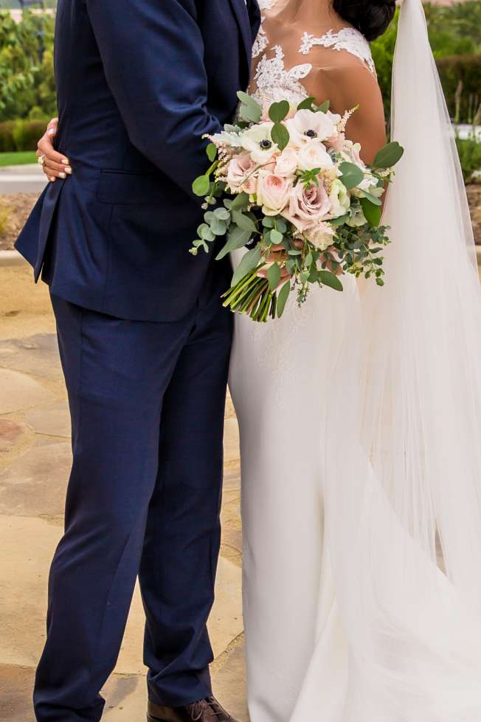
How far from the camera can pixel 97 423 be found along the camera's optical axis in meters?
2.81

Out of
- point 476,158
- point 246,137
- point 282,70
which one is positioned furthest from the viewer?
point 476,158

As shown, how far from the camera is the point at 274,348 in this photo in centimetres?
301

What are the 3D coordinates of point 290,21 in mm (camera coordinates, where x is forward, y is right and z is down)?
(3088, 110, -745)

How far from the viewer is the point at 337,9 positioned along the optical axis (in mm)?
3002

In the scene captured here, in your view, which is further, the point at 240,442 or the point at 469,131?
the point at 469,131

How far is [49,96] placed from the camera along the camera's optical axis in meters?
30.0

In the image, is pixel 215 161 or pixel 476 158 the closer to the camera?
pixel 215 161

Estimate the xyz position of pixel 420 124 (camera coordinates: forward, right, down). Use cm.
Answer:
(299, 39, -51)

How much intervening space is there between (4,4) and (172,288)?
10805 mm

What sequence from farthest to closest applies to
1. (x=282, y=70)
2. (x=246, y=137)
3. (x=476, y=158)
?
(x=476, y=158)
(x=282, y=70)
(x=246, y=137)

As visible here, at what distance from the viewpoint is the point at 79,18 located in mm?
2722

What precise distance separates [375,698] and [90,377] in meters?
0.86

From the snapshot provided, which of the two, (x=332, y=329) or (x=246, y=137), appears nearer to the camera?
(x=246, y=137)

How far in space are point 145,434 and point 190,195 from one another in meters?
0.49

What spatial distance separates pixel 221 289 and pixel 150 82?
548 mm

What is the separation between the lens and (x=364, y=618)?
292 centimetres

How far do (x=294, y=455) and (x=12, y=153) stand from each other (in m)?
30.8

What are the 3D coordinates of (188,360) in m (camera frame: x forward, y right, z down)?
(3.00, -0.11, 0.00)

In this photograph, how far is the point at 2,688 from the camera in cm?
335

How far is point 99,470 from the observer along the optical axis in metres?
2.82

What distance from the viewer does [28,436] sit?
16.7ft

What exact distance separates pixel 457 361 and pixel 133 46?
0.96m
